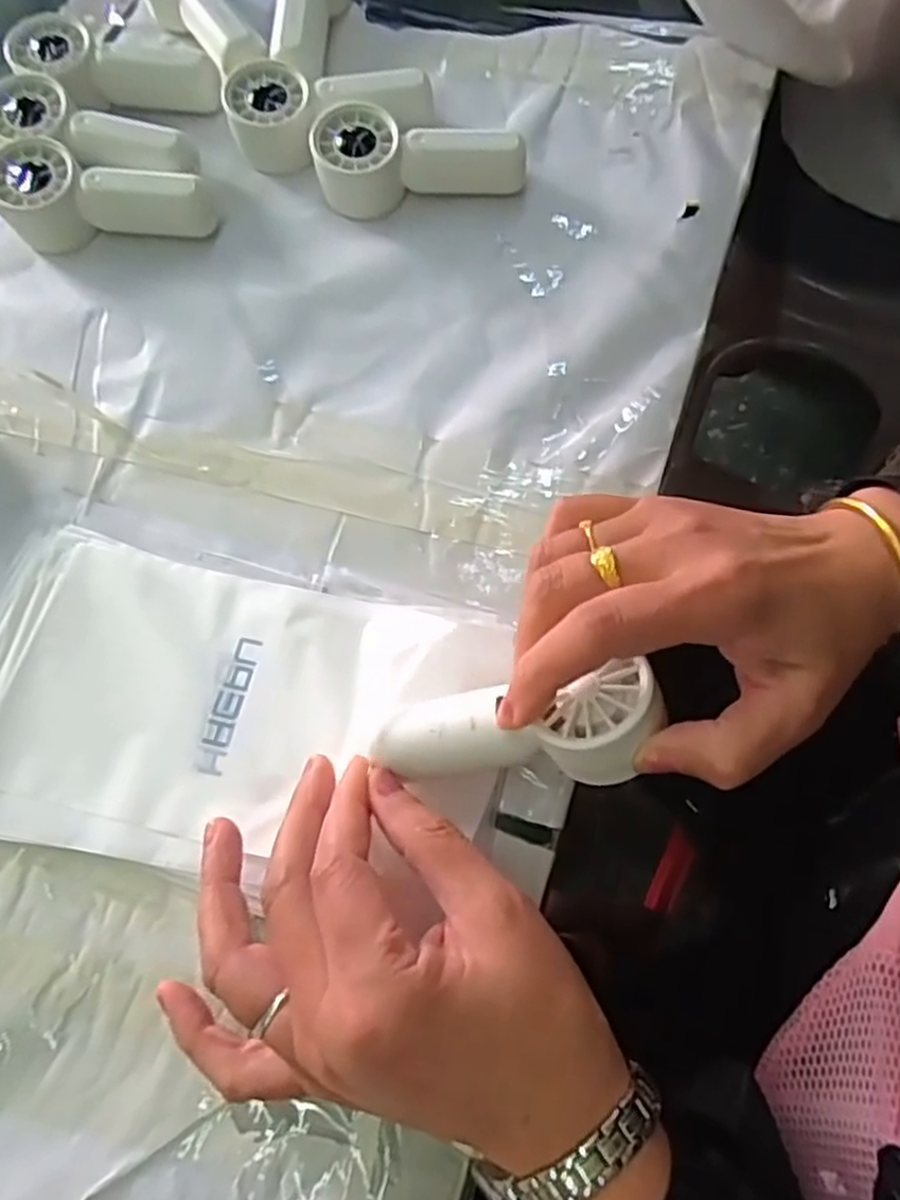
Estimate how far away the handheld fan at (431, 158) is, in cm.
41.8
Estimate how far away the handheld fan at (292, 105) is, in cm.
42.8
